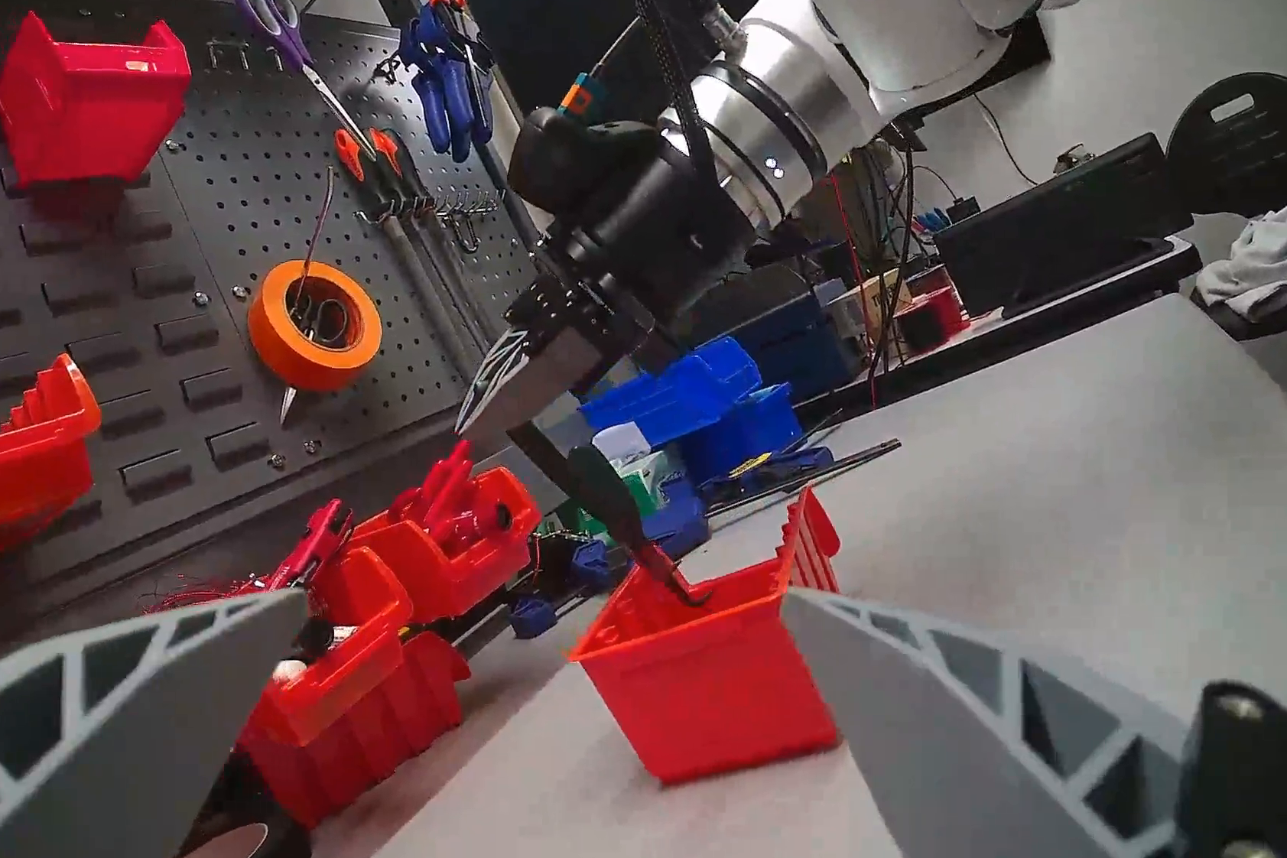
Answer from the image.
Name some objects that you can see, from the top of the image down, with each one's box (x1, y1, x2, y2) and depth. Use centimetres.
black monitor: [934, 133, 1192, 316], 87.0 cm
orange tape roll: [248, 259, 382, 392], 61.2 cm
blue plastic bin: [580, 336, 760, 448], 80.0 cm
blue plastic bin: [679, 384, 804, 484], 83.2 cm
red plastic bin: [351, 467, 540, 623], 46.7 cm
red plastic bin: [567, 490, 840, 784], 29.7 cm
red plastic bin: [237, 632, 470, 827], 51.1 cm

